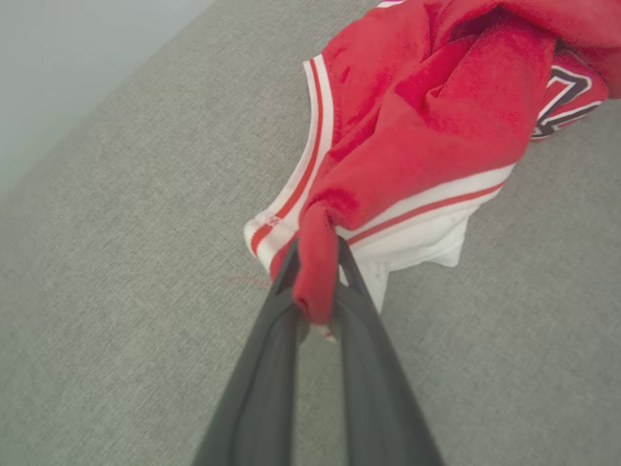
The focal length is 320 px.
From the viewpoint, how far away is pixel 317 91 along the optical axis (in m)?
0.209

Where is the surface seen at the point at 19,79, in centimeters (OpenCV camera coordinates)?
(-31.0, -16.3, 33.6)

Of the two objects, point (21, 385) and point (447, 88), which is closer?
point (447, 88)

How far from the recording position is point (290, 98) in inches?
8.89

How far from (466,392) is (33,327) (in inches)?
10.19

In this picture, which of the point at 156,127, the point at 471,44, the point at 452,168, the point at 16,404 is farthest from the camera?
the point at 156,127

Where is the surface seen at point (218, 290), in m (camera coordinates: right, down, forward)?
(-0.053, 0.033, 0.188)

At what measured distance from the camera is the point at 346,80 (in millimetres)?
204

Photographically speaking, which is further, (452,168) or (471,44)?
(471,44)

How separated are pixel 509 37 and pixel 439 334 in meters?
0.158

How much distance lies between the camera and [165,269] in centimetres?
19.9

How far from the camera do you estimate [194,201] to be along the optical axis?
0.211m

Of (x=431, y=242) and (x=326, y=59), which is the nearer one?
(x=431, y=242)

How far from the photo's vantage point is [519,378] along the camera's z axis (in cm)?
15.1

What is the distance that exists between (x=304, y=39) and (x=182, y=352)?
0.781ft

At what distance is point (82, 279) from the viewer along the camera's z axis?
0.689 feet

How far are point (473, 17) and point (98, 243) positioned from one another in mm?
264

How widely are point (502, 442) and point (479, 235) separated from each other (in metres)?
0.103

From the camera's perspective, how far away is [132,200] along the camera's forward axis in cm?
22.3

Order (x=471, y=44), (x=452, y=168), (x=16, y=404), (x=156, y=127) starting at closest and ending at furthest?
(x=452, y=168)
(x=471, y=44)
(x=16, y=404)
(x=156, y=127)

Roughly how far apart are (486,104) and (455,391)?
14.3 cm

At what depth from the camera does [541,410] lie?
0.482ft

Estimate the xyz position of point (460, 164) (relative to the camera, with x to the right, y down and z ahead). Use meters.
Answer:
(0.070, -0.032, 0.143)
